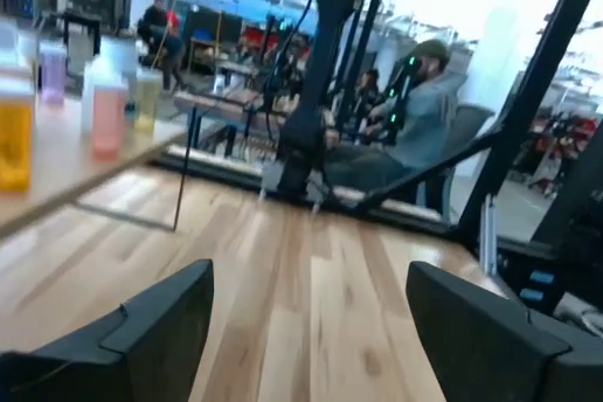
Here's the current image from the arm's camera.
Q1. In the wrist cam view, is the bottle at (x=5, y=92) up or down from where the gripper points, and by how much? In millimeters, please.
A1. 48 millimetres up.

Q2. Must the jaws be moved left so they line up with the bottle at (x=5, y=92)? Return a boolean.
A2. True

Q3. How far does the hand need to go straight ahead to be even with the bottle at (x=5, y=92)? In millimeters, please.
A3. 113 millimetres.

